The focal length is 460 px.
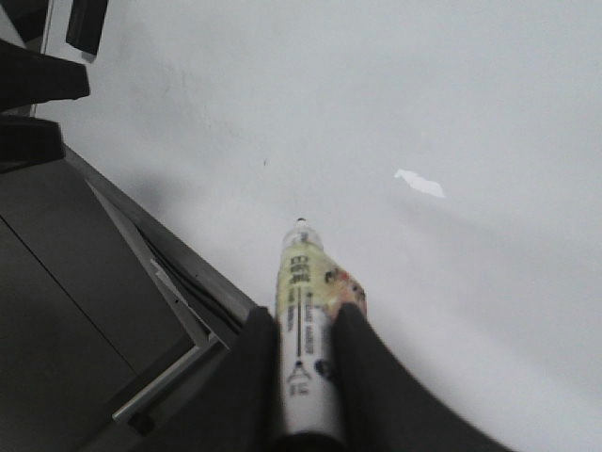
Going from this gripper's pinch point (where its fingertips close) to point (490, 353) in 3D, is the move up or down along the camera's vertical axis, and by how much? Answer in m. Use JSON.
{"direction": "down", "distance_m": 0.035}

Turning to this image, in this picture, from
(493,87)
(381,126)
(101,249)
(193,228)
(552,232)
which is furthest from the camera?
(101,249)

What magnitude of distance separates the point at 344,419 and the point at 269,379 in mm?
16

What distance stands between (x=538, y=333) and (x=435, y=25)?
0.169 meters

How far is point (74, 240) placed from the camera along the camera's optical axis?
1.006 m

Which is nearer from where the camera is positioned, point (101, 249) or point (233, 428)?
point (233, 428)

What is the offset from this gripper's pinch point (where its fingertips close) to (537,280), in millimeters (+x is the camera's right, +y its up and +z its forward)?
(106, 3, 96)

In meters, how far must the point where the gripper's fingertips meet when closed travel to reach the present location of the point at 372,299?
0.168

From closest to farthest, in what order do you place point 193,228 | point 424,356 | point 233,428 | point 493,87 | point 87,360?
point 233,428 < point 493,87 < point 424,356 < point 193,228 < point 87,360

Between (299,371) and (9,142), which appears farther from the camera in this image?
(9,142)

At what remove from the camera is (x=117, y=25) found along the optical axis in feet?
1.891

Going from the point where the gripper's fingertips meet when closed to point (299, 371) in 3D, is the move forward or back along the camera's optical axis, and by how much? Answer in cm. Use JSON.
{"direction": "back", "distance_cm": 2.9}

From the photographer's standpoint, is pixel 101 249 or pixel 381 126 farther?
pixel 101 249

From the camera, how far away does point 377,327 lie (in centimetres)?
27.6

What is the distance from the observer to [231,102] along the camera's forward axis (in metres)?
0.394

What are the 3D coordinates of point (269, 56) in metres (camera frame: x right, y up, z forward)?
(-0.028, 0.124, 0.360)

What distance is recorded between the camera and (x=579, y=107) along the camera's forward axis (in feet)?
0.669

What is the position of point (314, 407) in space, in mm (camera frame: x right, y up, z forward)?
(2, -33, 81)

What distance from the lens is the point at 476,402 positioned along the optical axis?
0.758ft

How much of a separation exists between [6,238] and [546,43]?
39.43 inches

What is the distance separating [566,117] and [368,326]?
0.535 feet

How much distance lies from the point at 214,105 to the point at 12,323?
34.28 inches

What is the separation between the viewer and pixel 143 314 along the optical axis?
1.209 m

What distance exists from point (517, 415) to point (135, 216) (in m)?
0.416

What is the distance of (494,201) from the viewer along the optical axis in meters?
0.229

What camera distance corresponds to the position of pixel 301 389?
8.4cm

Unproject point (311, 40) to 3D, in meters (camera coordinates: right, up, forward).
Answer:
(0.005, 0.124, 0.327)
